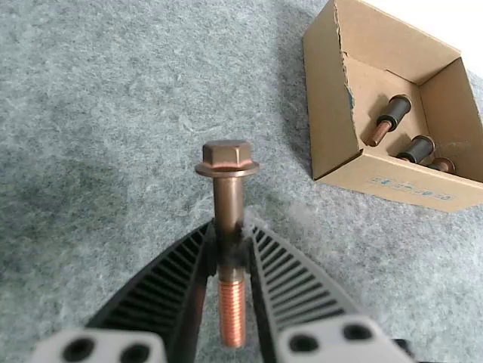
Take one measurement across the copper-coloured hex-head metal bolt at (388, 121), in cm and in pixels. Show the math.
Physical span: about 1.8 cm
Edge pixels: (380, 115), (396, 127)
Span in pixels = sqrt((396 - 380)^2 + (127 - 115)^2) = 20 px
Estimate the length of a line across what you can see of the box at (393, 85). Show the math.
Physical span: about 15.9 cm
Edge pixels: (393, 17), (393, 200)
Span in pixels = 200 - 17 = 183 px
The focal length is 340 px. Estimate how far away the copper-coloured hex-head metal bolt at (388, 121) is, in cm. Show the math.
Distance from the camera = focal length * physical span / span in pixels = 340 * 1.8 / 20 = 30.6 cm
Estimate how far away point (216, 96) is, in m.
0.24
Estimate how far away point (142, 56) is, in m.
0.23
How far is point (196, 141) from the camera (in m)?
0.22
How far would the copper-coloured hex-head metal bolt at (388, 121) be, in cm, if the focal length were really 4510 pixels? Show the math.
Distance from the camera = focal length * physical span / span in pixels = 4510 * 1.8 / 20 = 405.9 cm
